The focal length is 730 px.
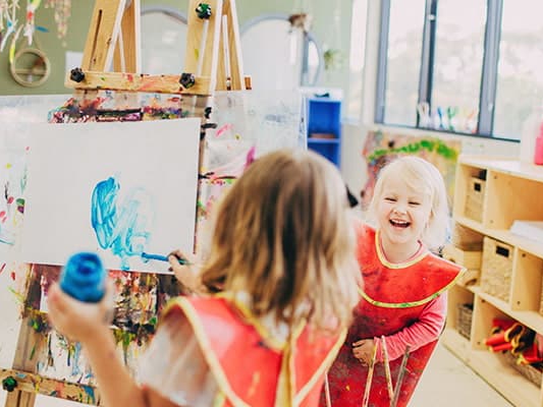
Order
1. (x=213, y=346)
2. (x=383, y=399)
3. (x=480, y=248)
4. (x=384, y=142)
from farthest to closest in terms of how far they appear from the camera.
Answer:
(x=384, y=142), (x=480, y=248), (x=383, y=399), (x=213, y=346)

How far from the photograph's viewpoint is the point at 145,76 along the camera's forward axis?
6.71 feet

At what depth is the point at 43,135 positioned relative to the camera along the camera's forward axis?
209 centimetres

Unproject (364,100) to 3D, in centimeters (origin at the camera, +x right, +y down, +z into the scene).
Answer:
(76, -84, 594)

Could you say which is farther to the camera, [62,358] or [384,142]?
[384,142]

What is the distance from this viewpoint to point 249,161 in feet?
6.75

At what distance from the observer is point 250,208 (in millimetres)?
1113

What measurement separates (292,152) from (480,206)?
95.5 inches

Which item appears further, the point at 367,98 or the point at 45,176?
the point at 367,98

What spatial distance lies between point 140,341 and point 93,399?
0.63 ft

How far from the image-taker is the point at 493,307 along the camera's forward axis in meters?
3.36

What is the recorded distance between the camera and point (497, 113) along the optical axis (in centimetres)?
412

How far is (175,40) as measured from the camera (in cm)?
729

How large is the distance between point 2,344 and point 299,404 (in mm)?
1174

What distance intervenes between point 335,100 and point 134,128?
4.32 metres

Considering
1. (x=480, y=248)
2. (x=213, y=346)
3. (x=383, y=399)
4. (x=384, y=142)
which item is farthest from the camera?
(x=384, y=142)

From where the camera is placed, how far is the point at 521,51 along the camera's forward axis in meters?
3.93

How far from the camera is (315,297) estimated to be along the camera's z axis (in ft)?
3.76

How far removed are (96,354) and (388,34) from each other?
515cm

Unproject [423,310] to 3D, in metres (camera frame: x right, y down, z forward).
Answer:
(0.38, 0.27, 1.82)

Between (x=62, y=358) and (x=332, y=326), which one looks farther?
(x=62, y=358)

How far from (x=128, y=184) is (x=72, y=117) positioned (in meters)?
0.28

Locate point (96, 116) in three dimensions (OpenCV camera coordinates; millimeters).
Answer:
(-496, -246, 2078)
